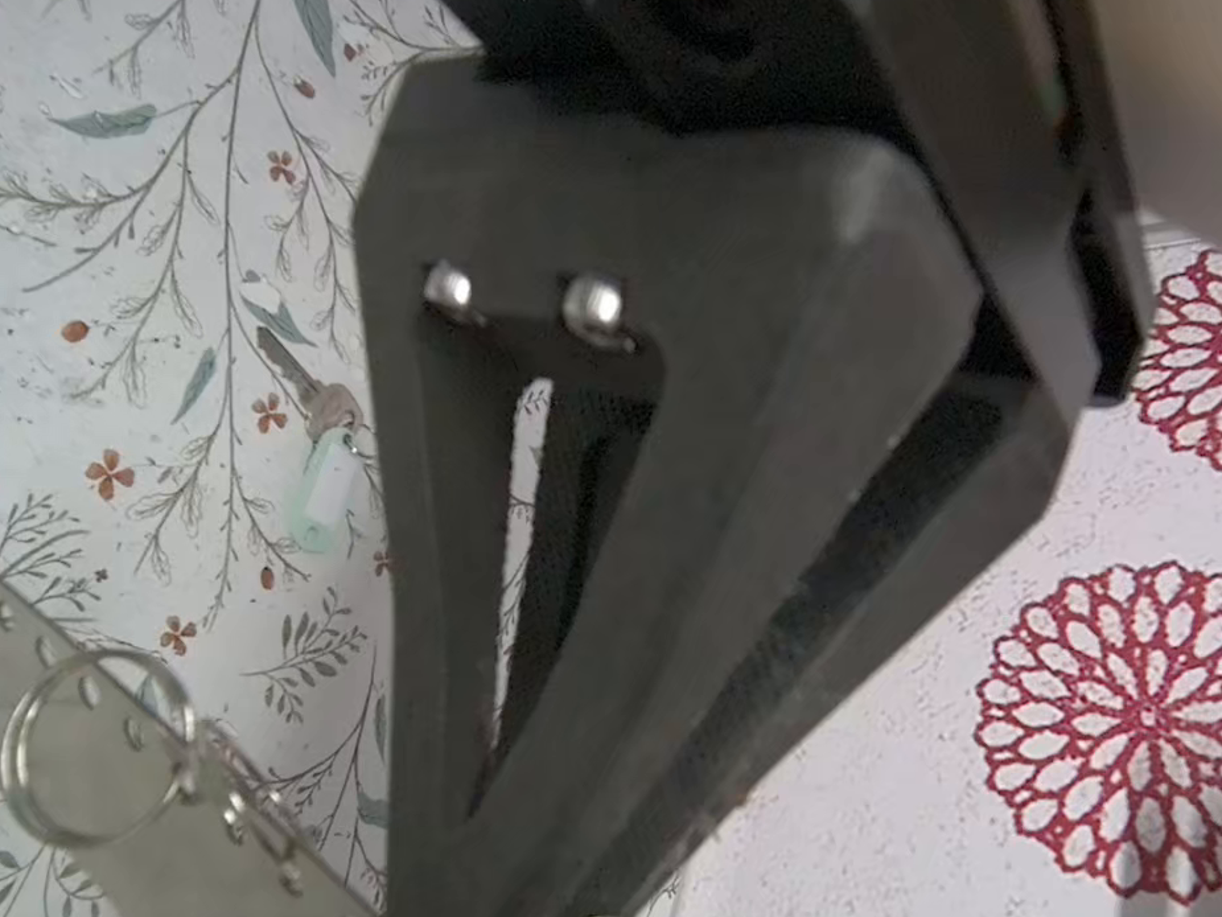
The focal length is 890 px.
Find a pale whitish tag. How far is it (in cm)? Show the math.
Position in the image: (313, 518)
Edge pixels: (304, 549), (345, 428)
Apparent span = √((345 - 304)² + (549 - 428)²) = 128 px
Physical span ≈ 4.9 cm
Distance from the camera = focal length · physical span / apparent span = 890 · 4.9 / 128 = 34.1 cm
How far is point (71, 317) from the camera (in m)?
0.275
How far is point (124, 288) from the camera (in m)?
0.288
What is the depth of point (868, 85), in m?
0.055
